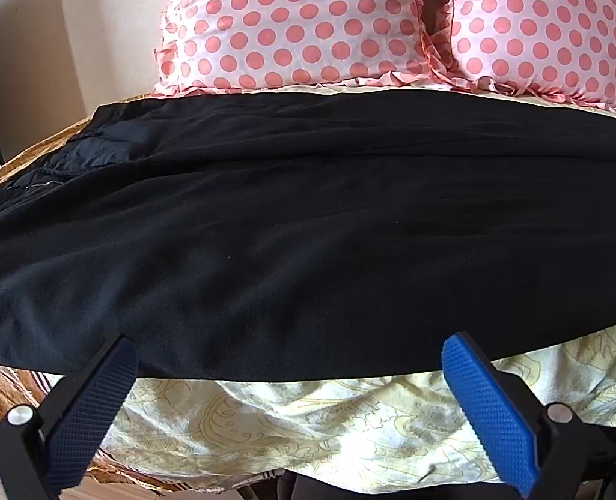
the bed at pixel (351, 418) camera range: 18 cm
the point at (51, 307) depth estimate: 16 cm
